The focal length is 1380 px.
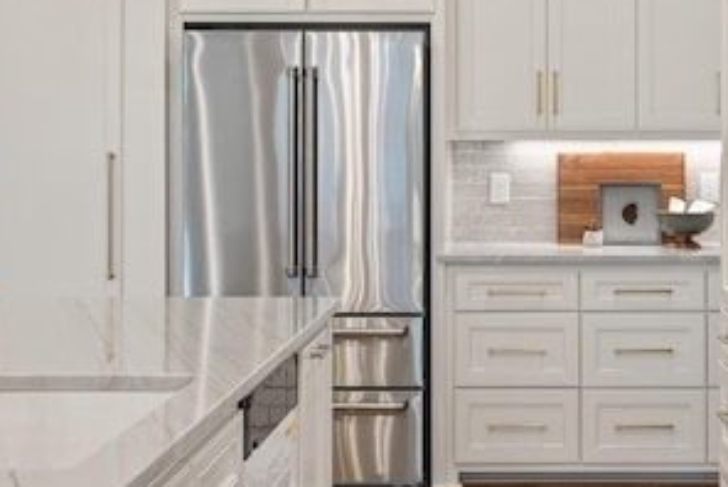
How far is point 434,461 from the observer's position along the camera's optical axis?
16.8 ft

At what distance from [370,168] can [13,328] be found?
206 centimetres

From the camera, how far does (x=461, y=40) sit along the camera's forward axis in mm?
5223

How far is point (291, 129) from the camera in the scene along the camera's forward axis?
4.94 meters

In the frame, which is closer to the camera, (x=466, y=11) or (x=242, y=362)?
(x=242, y=362)

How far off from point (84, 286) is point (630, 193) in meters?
2.12

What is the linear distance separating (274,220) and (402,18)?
2.83ft

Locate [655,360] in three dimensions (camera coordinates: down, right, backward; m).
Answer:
(0.43, 1.07, -5.03)

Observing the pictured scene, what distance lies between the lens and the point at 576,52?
16.9ft

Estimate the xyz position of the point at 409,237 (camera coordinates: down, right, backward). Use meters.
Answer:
(-0.02, 0.16, -4.96)

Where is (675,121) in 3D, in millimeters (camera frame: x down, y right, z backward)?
(-459, 1176, -5114)

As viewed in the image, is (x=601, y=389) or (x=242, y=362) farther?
(x=601, y=389)

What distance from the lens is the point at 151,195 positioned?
4.99m

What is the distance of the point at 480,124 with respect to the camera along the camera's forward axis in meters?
5.22

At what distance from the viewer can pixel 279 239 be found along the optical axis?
498 cm

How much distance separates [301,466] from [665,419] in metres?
2.28

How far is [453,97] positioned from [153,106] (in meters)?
1.11

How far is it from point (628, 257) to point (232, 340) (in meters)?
2.46

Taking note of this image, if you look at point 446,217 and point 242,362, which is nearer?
point 242,362

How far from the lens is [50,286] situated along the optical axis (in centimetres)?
506

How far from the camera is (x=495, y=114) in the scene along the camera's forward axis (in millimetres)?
5211
